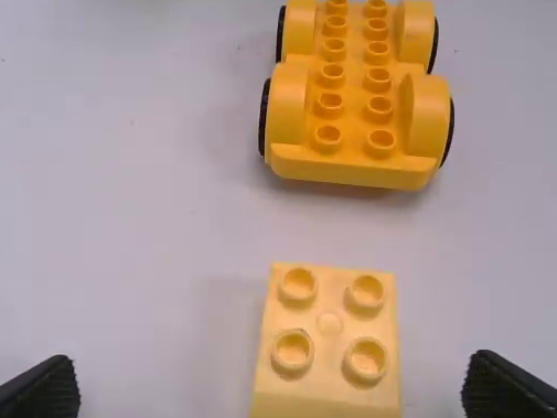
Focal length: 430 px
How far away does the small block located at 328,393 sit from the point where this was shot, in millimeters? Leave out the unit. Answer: 92
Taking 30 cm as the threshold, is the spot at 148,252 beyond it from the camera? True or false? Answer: false
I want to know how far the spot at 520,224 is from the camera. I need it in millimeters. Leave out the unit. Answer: 145
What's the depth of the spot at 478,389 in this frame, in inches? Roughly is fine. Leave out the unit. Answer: 4
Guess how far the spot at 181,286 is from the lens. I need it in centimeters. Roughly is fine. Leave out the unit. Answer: 13
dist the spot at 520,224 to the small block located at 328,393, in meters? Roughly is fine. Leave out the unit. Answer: 0.09
